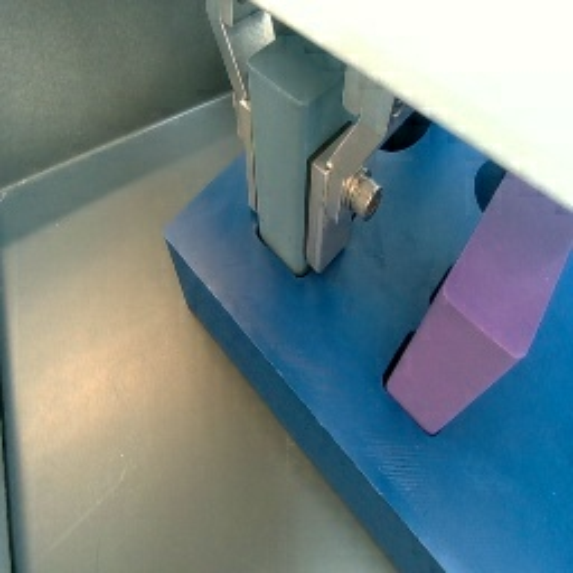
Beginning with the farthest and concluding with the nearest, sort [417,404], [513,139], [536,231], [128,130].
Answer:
[128,130]
[417,404]
[536,231]
[513,139]

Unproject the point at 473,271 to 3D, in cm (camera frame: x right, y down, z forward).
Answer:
(4.8, -0.3, 8.7)

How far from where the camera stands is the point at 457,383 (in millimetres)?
96

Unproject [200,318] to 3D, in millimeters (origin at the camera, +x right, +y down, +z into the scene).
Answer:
(-42, 13, 185)

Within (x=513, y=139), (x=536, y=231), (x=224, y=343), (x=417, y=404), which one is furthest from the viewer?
(x=224, y=343)

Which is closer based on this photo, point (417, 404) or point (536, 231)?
point (536, 231)

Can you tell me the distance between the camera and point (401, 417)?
0.397 feet

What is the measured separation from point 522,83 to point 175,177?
0.212 m

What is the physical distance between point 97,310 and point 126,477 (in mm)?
73

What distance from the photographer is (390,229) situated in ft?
0.506

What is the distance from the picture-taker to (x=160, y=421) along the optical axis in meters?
0.169

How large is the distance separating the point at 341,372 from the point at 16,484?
0.151 meters

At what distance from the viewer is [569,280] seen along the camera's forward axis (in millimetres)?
141

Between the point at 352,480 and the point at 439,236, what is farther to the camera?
the point at 439,236

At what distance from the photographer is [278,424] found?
0.168m

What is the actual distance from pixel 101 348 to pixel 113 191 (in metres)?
0.085

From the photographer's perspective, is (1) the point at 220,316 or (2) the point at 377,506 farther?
(1) the point at 220,316

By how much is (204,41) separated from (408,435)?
0.232 meters

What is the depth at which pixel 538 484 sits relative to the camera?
0.370 feet

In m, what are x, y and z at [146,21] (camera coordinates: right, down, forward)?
(-0.087, -0.129, 0.225)

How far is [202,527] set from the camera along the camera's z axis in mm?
151

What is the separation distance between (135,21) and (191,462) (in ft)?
0.674

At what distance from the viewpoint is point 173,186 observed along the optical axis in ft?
0.753
